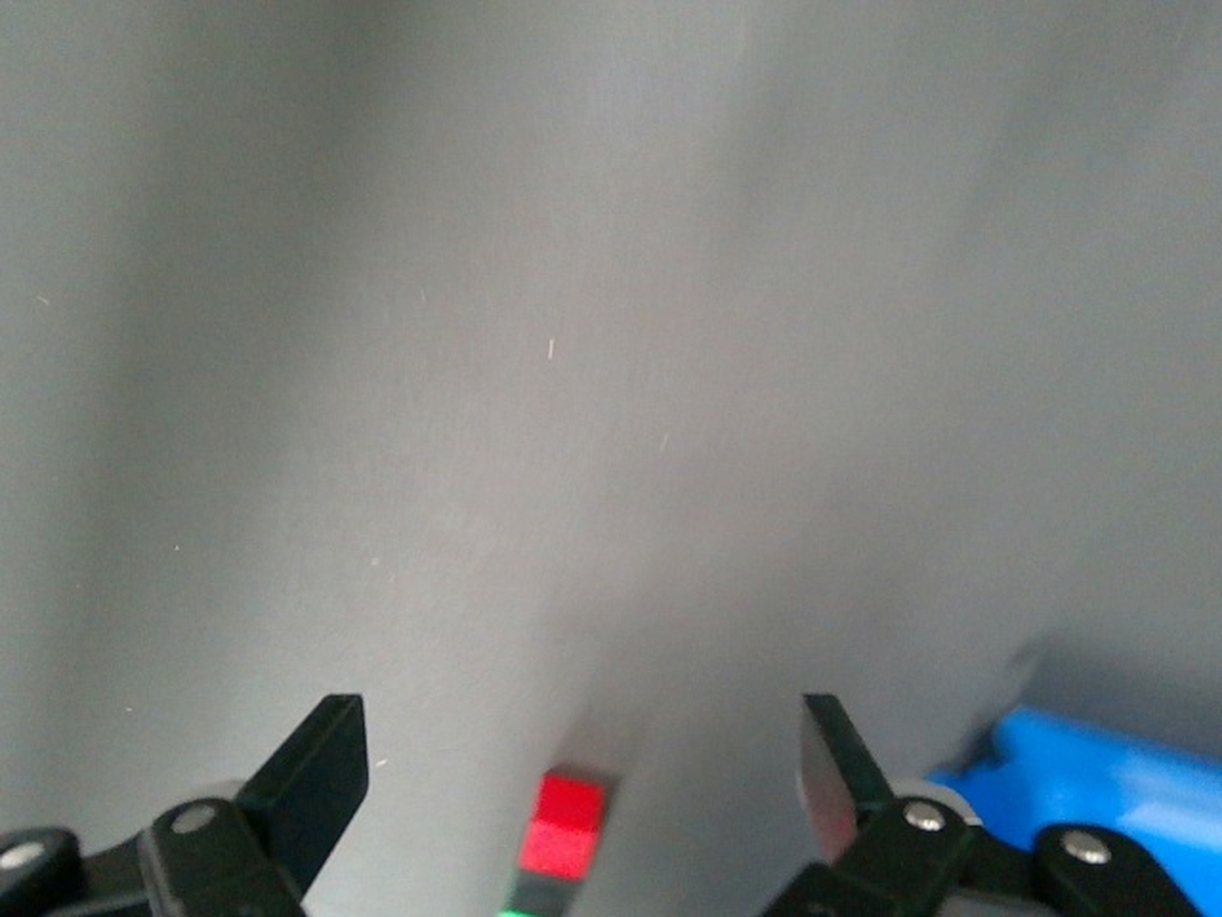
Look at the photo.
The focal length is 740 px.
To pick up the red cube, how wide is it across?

37 mm

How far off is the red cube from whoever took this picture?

392 mm

